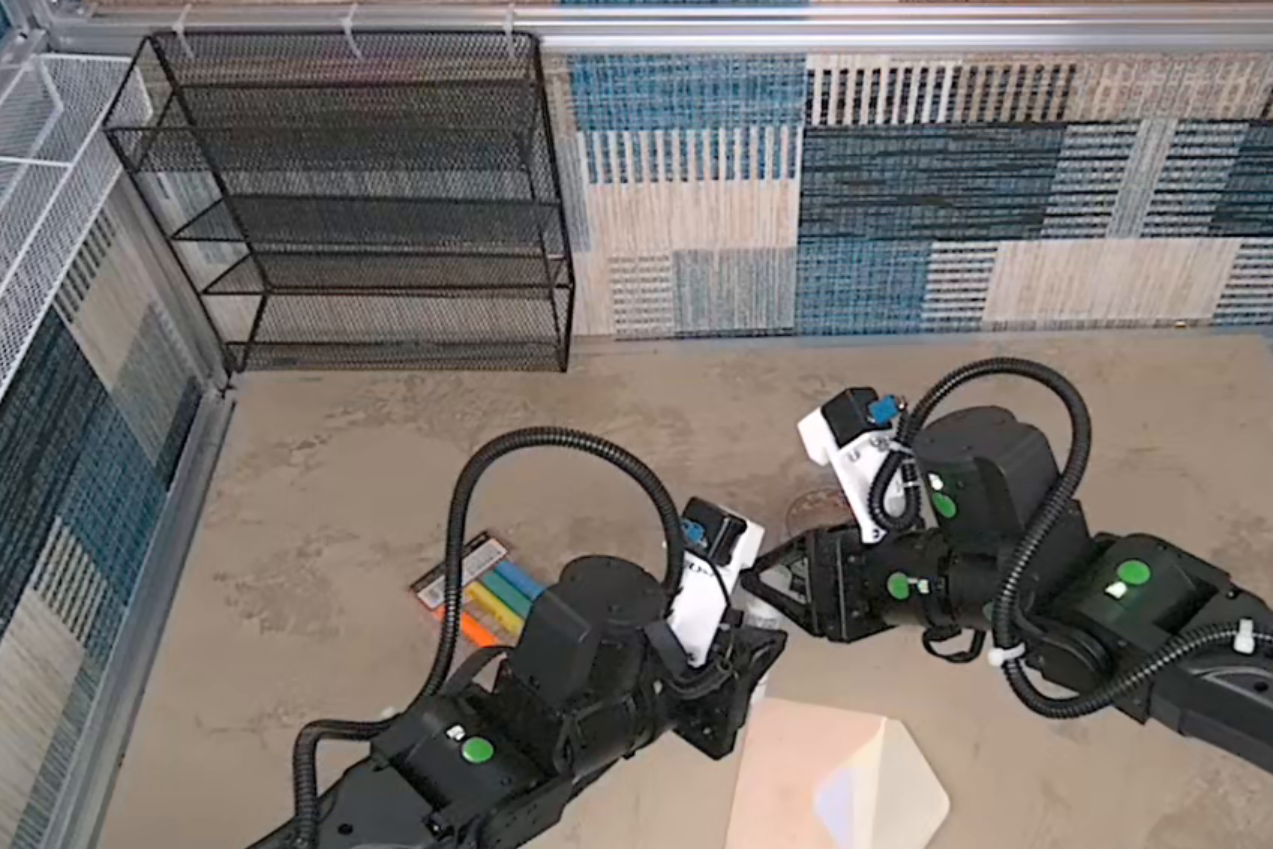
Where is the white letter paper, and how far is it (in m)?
(846, 798), 0.915 m
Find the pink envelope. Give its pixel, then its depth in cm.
(832, 807), 91.0 cm
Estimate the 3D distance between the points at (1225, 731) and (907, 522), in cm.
20.7
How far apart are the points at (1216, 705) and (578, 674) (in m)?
0.303
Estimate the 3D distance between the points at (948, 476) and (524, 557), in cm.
56.4
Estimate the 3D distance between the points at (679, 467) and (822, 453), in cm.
44.8
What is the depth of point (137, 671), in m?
1.015
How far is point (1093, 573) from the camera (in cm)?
57.5
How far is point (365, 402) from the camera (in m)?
1.186
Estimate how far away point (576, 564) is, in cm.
60.0
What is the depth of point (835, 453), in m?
0.687
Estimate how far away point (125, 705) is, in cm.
99.8
